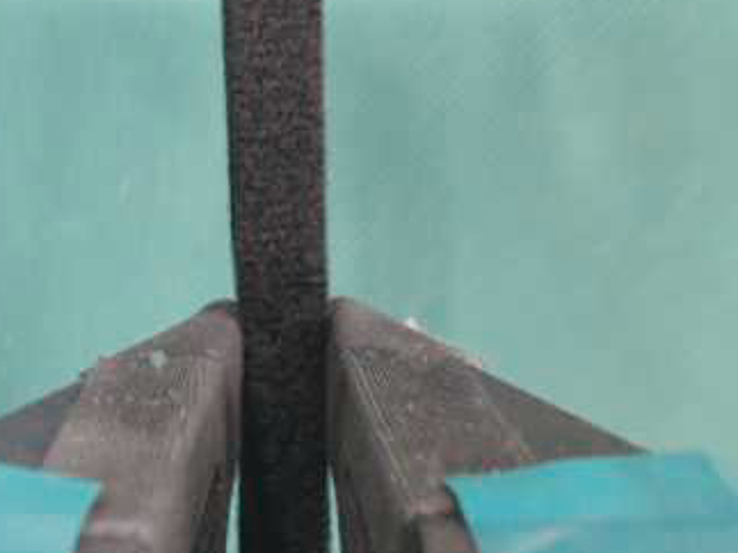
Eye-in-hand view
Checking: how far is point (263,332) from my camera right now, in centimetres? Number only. 14.5
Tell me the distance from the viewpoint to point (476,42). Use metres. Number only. 0.237
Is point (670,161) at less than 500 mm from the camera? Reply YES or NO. YES
